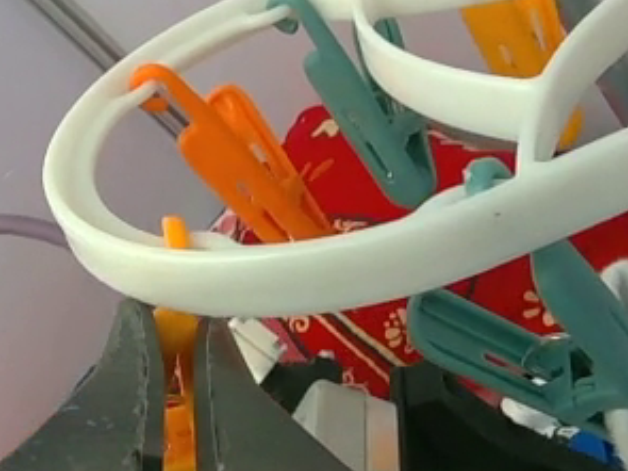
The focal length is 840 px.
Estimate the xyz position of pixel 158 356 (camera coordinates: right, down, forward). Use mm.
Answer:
(-22, 17, 116)

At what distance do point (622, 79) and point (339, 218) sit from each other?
0.869ft

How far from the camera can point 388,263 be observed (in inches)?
5.29

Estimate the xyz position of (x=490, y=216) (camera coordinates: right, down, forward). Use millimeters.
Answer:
(27, -3, 134)

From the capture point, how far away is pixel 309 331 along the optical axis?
0.66 meters

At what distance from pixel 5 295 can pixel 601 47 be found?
2.885ft

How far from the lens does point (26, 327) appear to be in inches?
37.28

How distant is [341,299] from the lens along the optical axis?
0.14 meters

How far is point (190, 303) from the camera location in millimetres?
130

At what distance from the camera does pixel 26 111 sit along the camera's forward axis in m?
0.94

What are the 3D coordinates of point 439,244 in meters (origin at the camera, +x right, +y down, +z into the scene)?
(0.019, 0.001, 0.134)

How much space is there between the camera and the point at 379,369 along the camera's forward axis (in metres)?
0.66

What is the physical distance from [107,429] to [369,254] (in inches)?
2.29

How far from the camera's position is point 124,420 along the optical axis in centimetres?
9.1

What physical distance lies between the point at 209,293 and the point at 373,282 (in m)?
0.03

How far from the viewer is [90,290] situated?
100.4cm
